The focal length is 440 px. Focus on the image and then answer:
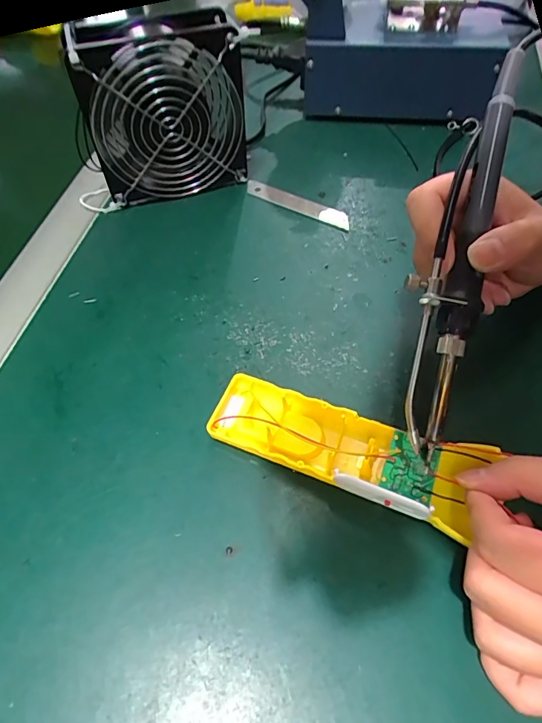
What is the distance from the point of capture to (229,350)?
30.5 centimetres

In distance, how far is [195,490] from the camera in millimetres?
257

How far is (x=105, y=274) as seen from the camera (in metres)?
0.337

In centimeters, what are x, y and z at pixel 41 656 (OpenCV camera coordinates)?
(-10.8, 14.0, 21.1)

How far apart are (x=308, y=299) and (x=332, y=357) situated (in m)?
0.053

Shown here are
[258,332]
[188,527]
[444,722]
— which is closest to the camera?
[444,722]

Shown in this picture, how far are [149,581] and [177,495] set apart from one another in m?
0.046

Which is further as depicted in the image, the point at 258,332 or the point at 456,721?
the point at 258,332

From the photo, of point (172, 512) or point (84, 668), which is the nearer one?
point (84, 668)

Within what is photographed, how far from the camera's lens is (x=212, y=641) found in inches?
8.44

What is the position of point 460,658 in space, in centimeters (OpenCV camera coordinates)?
(8.9, 13.9, 20.9)

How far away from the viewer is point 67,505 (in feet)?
0.820

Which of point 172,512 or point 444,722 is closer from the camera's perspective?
point 444,722

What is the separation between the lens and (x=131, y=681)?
207mm

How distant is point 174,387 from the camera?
0.951 ft

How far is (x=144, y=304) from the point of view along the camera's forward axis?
32.9 cm

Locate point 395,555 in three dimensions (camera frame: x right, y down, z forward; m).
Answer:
(0.065, 0.101, 0.233)

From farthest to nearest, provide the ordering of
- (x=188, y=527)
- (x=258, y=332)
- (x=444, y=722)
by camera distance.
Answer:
(x=258, y=332) → (x=188, y=527) → (x=444, y=722)

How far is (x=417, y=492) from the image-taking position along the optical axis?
8.81 inches

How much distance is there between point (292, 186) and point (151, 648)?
354 millimetres

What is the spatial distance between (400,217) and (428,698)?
0.322 m

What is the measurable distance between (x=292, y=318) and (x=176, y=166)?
16.8cm

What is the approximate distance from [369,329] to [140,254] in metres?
0.192
